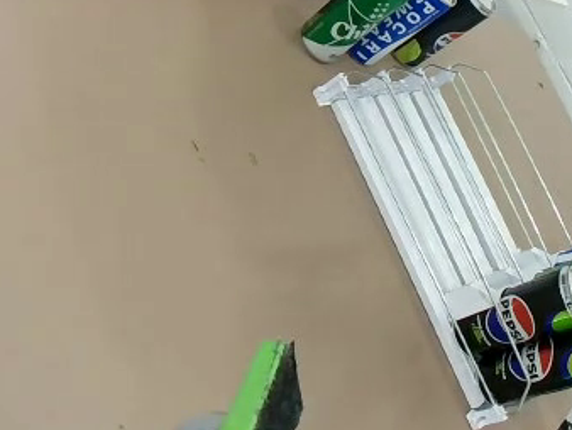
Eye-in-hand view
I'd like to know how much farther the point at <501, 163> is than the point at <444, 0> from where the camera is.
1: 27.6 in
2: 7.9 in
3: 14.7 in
2: 7.9 in
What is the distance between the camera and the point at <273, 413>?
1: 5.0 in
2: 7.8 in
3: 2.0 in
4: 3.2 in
1: 5.0 in
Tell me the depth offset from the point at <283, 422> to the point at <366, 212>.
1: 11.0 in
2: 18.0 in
2: 18.0 in
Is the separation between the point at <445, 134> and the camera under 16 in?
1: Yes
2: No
2: No
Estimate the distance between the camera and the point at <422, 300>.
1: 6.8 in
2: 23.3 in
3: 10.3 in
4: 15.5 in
2: 23.3 in
